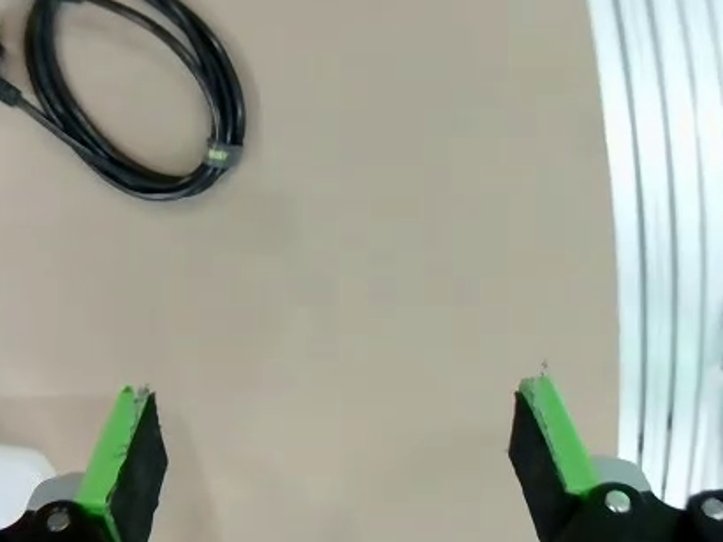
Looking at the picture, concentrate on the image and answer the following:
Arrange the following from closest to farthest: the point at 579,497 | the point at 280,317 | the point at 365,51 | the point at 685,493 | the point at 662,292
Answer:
the point at 579,497
the point at 365,51
the point at 280,317
the point at 662,292
the point at 685,493

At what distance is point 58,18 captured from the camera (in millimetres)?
320

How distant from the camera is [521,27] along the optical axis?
1.055 ft

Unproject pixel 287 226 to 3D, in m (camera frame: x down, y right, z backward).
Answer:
(-0.025, -0.041, -0.352)

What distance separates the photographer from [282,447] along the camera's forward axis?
1.280 ft

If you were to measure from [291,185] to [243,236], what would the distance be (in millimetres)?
40

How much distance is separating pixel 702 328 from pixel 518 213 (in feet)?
0.97

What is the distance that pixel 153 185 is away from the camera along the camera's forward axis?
338mm

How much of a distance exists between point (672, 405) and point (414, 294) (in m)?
0.34

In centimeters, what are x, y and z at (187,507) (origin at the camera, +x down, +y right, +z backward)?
(16.3, -11.7, -40.5)

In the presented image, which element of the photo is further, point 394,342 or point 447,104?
point 394,342

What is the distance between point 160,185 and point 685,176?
0.41 meters

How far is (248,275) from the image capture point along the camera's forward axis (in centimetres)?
36.0

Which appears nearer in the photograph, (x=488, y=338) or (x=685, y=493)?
(x=488, y=338)

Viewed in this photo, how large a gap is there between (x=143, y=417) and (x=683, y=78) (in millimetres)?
497

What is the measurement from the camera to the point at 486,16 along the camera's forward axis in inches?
12.62

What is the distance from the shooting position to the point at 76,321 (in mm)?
370

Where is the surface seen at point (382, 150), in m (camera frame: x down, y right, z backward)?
(-0.065, 0.012, -0.341)

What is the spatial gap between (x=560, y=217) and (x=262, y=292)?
0.17 metres

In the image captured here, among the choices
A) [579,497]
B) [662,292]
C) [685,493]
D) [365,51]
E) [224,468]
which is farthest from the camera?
[685,493]

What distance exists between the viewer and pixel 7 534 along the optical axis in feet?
0.30

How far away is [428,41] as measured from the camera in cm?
32.4

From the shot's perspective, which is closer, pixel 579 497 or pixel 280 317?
pixel 579 497
